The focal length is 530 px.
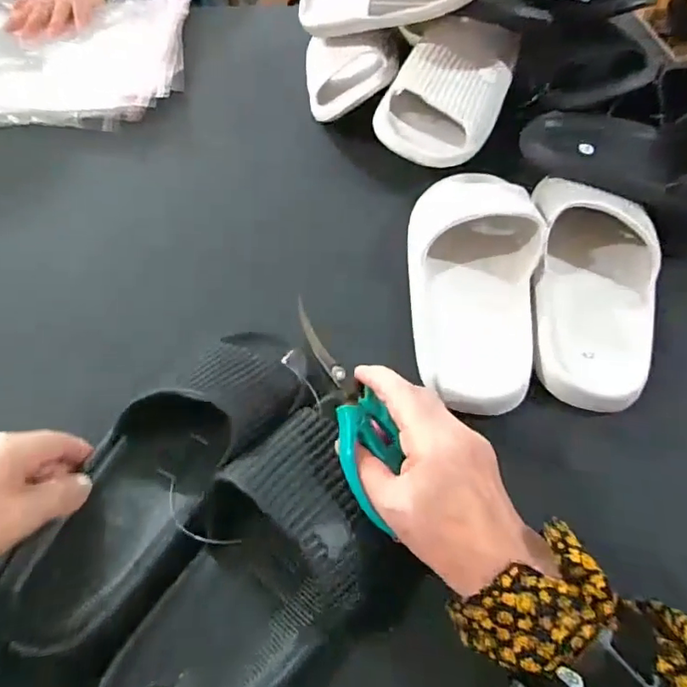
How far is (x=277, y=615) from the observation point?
320 mm

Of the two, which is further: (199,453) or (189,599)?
(199,453)

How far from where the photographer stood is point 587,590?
29.3 centimetres

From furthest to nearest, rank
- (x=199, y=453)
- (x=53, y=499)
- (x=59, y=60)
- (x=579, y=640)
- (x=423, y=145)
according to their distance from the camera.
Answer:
(x=59, y=60)
(x=423, y=145)
(x=199, y=453)
(x=53, y=499)
(x=579, y=640)

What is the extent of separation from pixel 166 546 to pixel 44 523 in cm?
7.4

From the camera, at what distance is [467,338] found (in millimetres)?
461

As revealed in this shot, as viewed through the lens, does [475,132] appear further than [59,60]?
No

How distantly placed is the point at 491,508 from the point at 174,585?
19.1 cm

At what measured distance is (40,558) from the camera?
0.316m

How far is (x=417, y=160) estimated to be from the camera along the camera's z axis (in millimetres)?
559

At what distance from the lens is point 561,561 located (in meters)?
0.292

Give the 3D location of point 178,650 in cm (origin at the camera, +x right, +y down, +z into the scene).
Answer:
(-9.6, 17.7, 31.0)

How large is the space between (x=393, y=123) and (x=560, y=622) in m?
0.457

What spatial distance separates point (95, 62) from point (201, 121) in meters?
0.214

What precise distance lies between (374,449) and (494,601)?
100 mm

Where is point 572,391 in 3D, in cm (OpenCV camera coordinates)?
(17.2, 3.6, 42.0)

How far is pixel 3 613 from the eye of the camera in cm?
29.9

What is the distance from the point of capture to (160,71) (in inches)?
27.95

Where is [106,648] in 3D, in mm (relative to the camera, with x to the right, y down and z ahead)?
(-133, 170, 298)

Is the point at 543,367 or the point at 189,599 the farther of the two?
the point at 543,367

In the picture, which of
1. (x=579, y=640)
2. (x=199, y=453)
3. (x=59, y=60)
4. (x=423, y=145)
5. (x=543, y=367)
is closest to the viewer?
(x=579, y=640)

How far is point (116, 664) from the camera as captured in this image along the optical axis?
0.296 m

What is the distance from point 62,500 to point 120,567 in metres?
0.055
